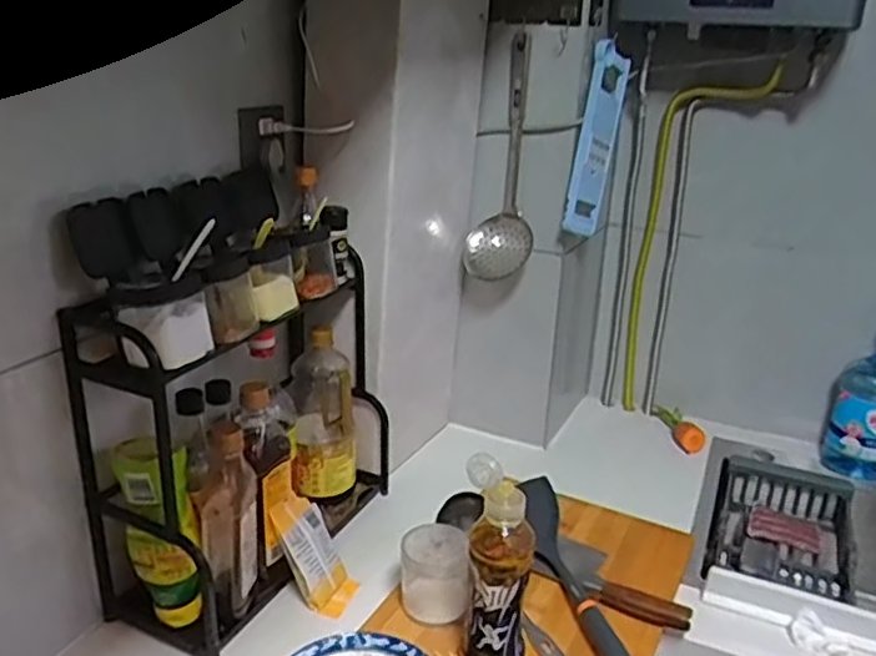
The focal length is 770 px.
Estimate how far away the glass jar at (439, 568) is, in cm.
91.1
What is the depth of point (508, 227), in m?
1.106
